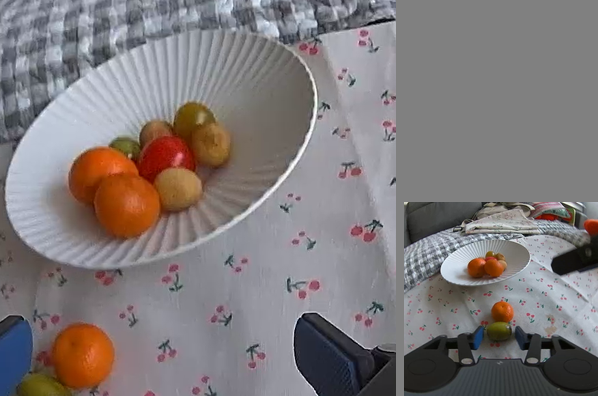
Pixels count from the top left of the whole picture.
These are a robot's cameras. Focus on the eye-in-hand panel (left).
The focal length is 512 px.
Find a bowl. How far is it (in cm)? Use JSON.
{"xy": [41, 165], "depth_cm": 36.0}
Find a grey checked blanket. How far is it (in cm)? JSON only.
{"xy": [26, 29], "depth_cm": 46.5}
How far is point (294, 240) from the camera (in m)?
0.279
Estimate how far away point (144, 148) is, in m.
0.327
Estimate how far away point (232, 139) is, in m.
0.334
